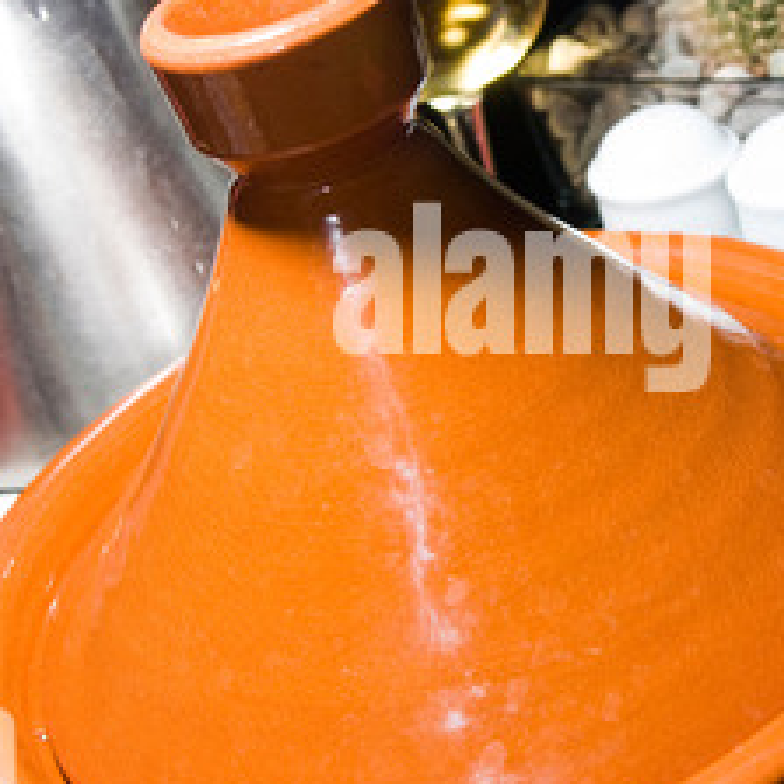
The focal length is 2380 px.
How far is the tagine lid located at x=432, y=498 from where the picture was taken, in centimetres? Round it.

I'd say 45 centimetres.

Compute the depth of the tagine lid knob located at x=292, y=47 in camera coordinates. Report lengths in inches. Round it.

17 inches.

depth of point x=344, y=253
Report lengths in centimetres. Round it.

Its depth is about 45 centimetres.

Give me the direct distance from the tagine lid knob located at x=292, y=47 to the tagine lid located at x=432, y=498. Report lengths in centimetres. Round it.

That's roughly 9 centimetres.

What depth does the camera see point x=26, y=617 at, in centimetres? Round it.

Somewhere near 51 centimetres.

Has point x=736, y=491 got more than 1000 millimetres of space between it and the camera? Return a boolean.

false

